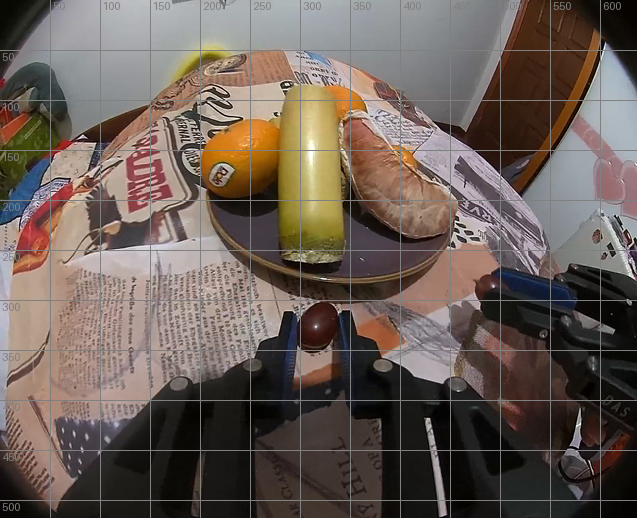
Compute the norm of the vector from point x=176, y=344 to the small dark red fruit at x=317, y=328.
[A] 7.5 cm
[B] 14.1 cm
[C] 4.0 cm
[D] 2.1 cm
[A]
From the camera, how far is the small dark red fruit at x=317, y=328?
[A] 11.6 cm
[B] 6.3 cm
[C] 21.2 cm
[A]
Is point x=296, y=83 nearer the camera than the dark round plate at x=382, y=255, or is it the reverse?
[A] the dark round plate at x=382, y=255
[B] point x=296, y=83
[A]
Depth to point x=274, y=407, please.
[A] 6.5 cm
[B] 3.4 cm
[A]
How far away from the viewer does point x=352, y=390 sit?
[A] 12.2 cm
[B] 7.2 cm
[B]
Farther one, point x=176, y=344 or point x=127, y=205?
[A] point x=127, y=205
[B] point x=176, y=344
[A]
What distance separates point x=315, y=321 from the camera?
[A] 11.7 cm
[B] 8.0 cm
[A]
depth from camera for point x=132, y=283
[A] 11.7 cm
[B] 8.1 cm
[A]
